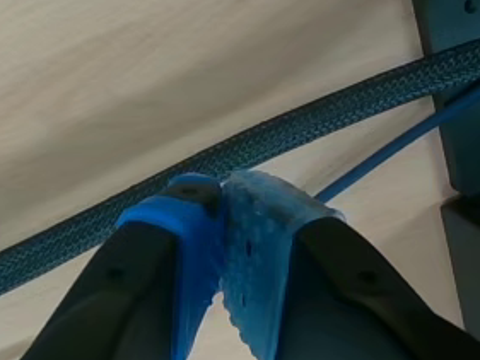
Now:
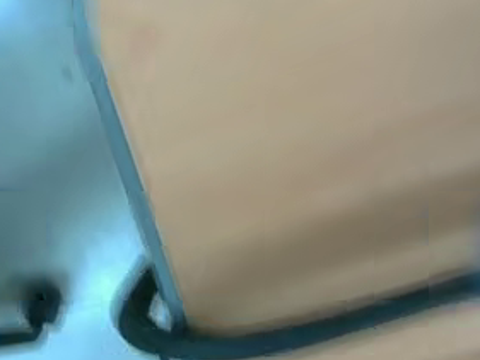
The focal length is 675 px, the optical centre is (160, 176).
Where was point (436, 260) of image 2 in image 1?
[129, 184]
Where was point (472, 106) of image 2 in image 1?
[131, 29]
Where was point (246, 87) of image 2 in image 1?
out of view
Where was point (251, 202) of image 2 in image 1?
out of view
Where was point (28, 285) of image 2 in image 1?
out of view
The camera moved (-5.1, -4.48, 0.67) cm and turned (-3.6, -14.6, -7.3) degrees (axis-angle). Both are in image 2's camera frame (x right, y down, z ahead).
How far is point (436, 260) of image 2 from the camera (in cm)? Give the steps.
In image 1: (129, 184)
Lens distortion: small
With the camera's turn undone = (129, 184) rotated by (3.6, 14.6, 7.3) degrees = (305, 148)
Shift in x = 305 - 436 = -131 px
Pixels from centre = 305 - 160 = 145 px
Depth = (focal length · move right - pixels from centre · move ahead) / shift = (675 · (-5.1) - 145 · 0.67) / (-131) = (-3442.5 - 97.15) / (-131) = -3539.65 / (-131) = 27.0 cm
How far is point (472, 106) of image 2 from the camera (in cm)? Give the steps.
In image 1: (131, 29)
Lens distortion: small
With the camera's turn undone = (131, 29) rotated by (3.6, 14.6, 7.3) degrees = (329, -12)
Shift in x = 329 - 472 = -143 px
Pixels from centre = 329 - 160 = 169 px
Depth = (focal length · move right - pixels from centre · move ahead) / shift = (675 · (-5.1) - 169 · 0.67) / (-143) = (-3442.5 - 113.23) / (-143) = -3555.73 / (-143) = 24.9 cm
